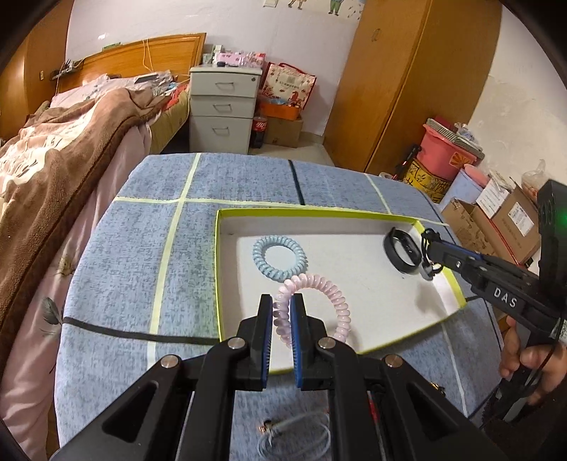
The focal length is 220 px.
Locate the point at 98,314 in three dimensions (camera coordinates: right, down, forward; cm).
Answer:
(-16.0, 6.2, 13.4)

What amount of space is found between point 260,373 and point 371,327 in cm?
16.1

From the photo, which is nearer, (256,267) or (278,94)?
(256,267)

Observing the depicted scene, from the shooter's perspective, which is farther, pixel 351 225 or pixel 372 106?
pixel 372 106

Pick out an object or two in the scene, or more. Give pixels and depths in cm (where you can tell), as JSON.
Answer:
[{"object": "thin silvery chain", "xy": [294, 434]}, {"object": "black wristband", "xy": [402, 250]}, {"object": "pink spiral hair tie", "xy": [330, 289]}, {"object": "light blue spiral hair tie", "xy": [280, 257]}, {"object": "yellow-green tray", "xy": [321, 213], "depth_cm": 23.7}]

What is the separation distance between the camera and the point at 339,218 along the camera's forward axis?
247 millimetres

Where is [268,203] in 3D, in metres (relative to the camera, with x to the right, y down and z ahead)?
(-0.015, -0.053, 0.274)

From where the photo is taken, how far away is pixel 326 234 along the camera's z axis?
0.255m

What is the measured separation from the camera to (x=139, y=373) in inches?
4.63

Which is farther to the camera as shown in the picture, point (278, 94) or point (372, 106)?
point (278, 94)

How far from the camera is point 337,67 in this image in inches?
47.62

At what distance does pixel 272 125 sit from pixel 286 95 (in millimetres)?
245

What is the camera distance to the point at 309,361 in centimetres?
6.7

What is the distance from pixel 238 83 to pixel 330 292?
3.994 feet

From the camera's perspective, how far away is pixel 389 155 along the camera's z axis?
3.195ft

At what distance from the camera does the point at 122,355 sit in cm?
12.2

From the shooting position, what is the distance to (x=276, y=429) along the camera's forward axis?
0.118 m

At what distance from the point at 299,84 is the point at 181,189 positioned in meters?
1.411
